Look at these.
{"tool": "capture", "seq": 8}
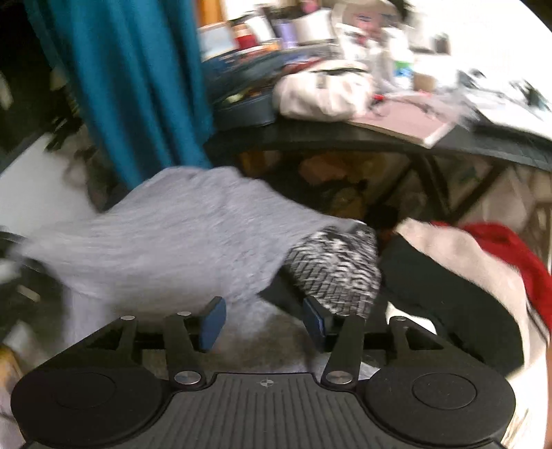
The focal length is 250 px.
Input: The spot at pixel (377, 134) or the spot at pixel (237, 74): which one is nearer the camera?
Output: The spot at pixel (377, 134).
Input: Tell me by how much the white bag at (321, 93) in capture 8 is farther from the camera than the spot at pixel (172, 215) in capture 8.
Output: Approx. 201 mm.
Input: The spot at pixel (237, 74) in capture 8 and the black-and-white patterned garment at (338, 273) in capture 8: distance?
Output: Approx. 493 mm.
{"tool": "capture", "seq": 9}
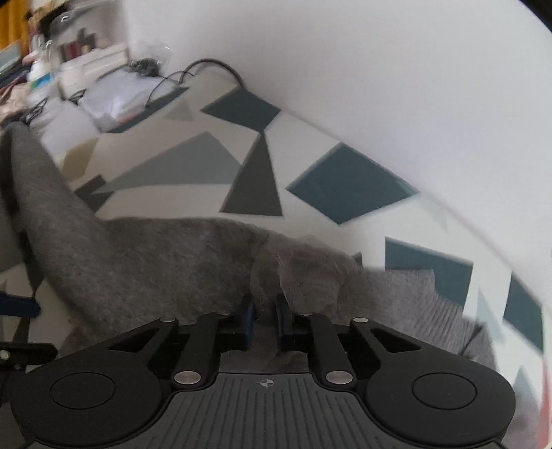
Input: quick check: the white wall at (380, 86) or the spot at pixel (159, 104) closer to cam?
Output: The white wall at (380, 86).
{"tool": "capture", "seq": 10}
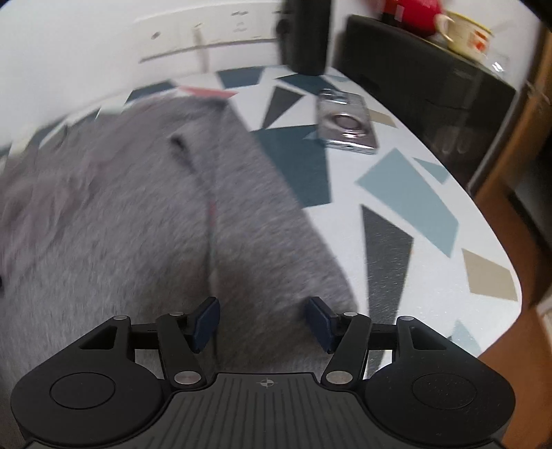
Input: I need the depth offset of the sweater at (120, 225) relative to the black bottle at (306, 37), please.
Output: Approx. -161 mm.
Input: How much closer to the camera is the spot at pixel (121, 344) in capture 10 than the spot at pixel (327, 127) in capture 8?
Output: 395 mm.
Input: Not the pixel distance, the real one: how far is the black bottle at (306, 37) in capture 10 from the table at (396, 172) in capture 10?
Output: Approx. 333 mm.
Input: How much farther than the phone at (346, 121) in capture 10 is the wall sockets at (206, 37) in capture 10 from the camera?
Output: Approx. 84 mm.
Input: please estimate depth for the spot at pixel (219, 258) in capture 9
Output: Approx. 164 mm.
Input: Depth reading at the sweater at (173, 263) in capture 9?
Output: Approx. 159 mm.
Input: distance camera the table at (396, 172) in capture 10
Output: Approx. 268 mm.
